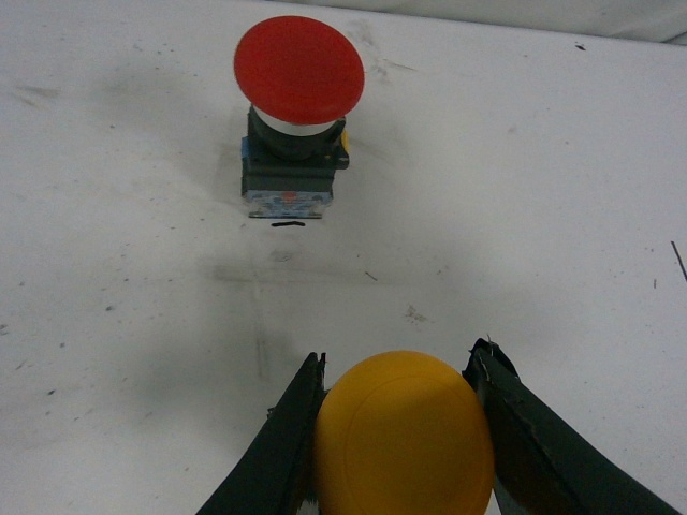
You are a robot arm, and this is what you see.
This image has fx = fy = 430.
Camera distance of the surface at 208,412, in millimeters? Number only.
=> 156
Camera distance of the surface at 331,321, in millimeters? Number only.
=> 177
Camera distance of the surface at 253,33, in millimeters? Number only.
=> 125
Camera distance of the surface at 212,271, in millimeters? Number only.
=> 174
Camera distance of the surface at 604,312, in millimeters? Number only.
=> 205
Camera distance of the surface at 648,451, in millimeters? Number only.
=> 185
